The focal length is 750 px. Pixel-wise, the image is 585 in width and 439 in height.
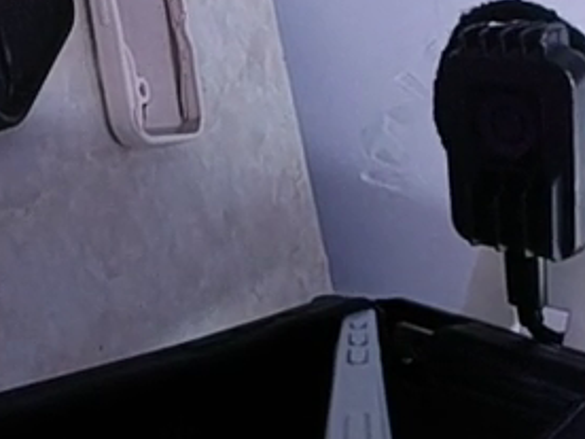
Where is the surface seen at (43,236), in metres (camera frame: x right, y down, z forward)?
(-0.081, 0.005, 0.234)

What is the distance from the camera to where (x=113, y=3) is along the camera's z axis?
0.28 m

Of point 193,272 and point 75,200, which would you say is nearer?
point 75,200

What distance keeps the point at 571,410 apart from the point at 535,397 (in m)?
0.02

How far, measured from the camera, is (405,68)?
0.60 m

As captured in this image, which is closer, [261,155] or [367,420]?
[367,420]

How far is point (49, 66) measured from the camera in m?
0.23

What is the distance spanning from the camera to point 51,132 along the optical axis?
9.80 inches

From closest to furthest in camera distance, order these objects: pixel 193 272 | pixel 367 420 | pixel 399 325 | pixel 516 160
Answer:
1. pixel 367 420
2. pixel 516 160
3. pixel 399 325
4. pixel 193 272

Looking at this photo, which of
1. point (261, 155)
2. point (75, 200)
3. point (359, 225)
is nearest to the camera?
point (75, 200)

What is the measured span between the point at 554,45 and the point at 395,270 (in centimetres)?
47.7

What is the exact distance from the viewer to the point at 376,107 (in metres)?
0.61

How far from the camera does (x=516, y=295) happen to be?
0.19m

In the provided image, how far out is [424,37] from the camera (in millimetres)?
588

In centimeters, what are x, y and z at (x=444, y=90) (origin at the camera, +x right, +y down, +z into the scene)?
(3.5, -3.0, 17.0)

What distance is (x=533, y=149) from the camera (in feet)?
0.53

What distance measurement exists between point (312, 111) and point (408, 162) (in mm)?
90

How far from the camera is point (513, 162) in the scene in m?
0.16

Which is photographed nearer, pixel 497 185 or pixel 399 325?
pixel 497 185

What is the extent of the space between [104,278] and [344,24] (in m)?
0.40

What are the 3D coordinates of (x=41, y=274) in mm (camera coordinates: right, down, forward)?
(-80, 17, 229)

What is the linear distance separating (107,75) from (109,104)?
0.01 metres

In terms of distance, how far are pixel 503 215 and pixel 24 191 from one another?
14.6 centimetres
